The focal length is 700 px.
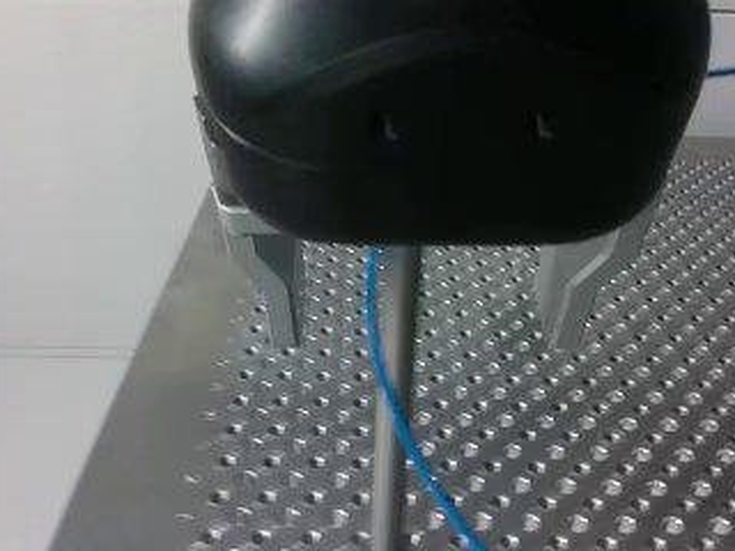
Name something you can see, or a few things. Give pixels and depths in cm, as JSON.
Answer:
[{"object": "post", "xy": [400, 301], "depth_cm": 20.0}]

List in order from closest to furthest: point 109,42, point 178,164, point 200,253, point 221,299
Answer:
point 221,299, point 200,253, point 109,42, point 178,164

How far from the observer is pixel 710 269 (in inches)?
18.33

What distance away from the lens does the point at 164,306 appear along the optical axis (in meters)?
0.41

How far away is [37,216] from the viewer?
1.24m

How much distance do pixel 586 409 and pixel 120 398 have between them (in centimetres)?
23.2

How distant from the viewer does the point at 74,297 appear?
1.32 meters

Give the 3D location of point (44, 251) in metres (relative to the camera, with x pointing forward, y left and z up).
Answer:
(1.273, 0.583, 0.043)

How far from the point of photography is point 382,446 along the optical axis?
233 mm

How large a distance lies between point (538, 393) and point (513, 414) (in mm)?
25

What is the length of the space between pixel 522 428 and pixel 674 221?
0.27m

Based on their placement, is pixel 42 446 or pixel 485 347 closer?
pixel 485 347

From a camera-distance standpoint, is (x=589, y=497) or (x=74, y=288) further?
(x=74, y=288)

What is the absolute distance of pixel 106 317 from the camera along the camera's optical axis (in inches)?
53.14

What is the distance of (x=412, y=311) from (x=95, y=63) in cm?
104.4

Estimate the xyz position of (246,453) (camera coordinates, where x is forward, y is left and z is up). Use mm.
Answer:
(317, 55, -81)

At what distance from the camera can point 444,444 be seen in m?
0.32

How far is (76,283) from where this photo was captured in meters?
1.31
